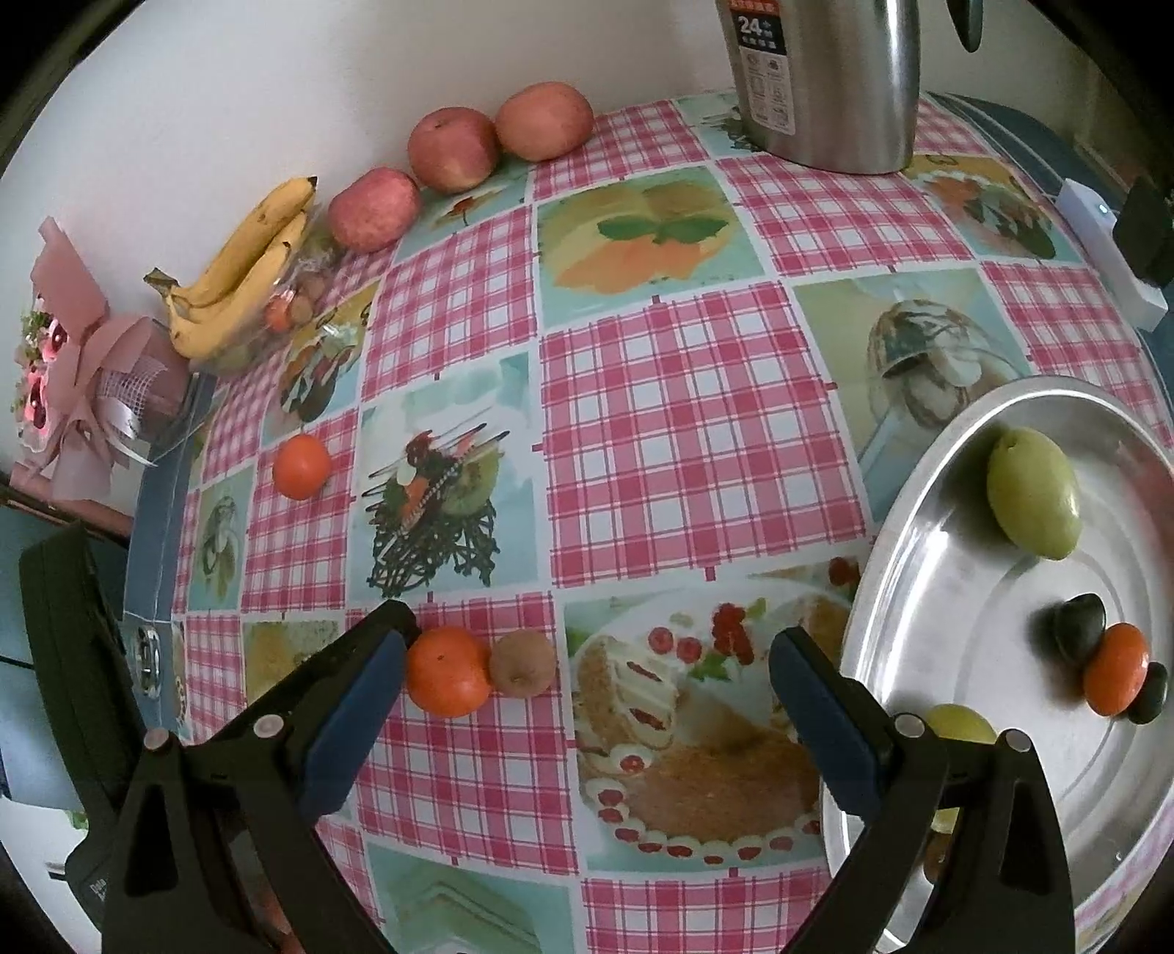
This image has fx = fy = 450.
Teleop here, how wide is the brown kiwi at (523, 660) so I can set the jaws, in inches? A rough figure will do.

1 inch

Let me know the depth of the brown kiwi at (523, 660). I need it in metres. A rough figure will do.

0.15 metres

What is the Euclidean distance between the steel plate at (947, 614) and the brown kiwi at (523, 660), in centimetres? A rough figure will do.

15 centimetres

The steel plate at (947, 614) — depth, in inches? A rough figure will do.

5 inches

